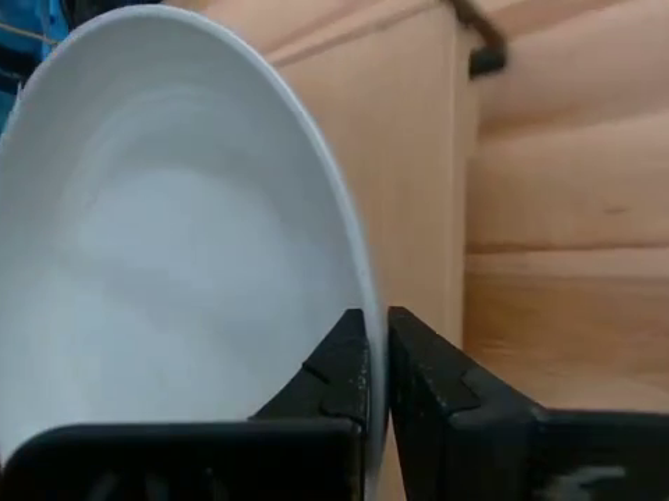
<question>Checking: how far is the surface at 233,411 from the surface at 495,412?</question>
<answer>10.4 centimetres.</answer>
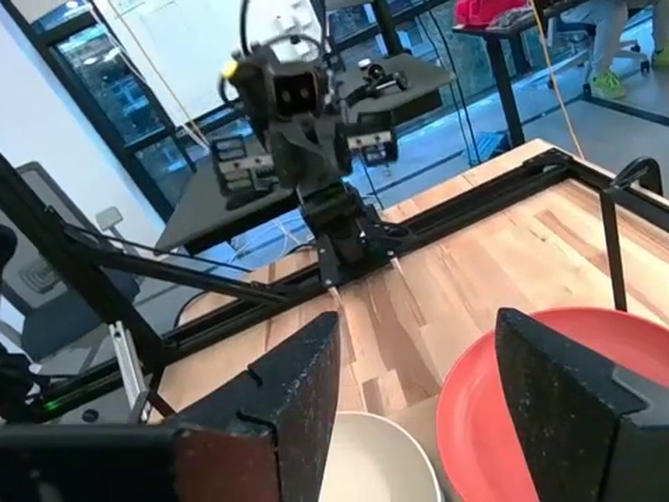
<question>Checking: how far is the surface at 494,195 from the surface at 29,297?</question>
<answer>227.4 centimetres.</answer>
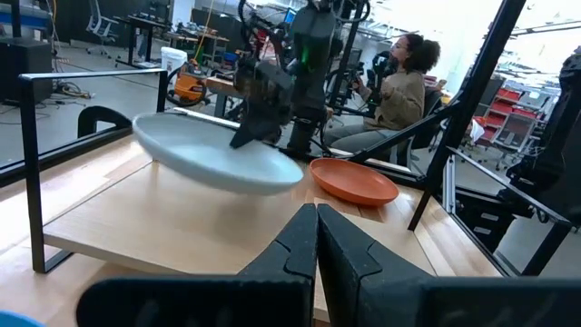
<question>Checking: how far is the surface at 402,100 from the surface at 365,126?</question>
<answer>32.0 centimetres.</answer>
